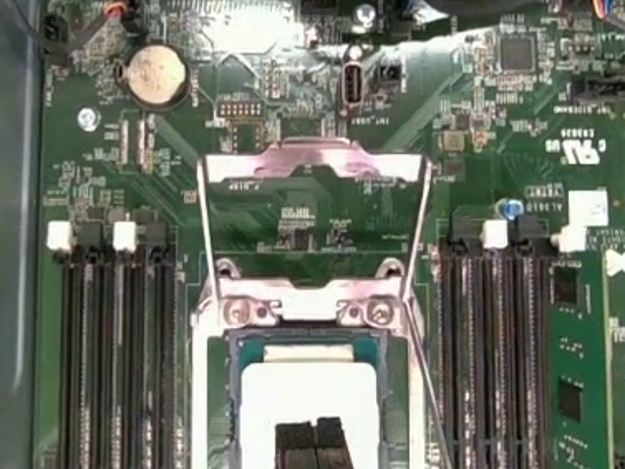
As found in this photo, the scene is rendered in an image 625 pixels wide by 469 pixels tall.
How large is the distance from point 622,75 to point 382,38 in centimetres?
8.3

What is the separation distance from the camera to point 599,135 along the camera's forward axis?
22.7 centimetres

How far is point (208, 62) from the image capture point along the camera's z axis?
22.1 centimetres

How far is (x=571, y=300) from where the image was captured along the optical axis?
206 mm

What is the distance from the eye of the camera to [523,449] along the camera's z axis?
0.220 meters

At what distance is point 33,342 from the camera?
217 millimetres

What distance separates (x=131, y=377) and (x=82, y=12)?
0.411ft

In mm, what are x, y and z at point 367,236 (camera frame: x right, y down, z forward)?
(18, 0, 222)

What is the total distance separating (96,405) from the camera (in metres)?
0.214

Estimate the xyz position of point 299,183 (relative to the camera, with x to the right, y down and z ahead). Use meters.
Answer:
(-0.005, -0.017, 0.221)

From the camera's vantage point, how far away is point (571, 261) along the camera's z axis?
0.207 meters

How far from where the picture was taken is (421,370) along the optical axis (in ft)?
0.720

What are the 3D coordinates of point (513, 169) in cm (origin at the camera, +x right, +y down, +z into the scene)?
(6.7, -2.2, 22.5)

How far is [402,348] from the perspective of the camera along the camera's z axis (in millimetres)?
219

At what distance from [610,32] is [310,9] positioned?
0.104m

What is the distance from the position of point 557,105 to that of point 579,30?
28 mm

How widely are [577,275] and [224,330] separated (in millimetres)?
110

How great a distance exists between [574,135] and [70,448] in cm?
19.7
